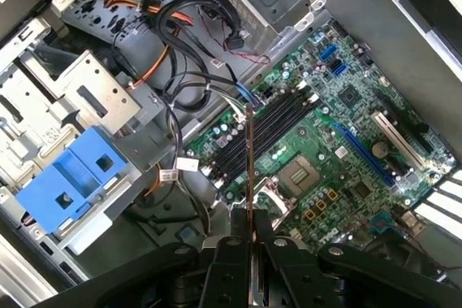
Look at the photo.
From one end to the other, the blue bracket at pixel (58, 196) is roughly 84 mm.
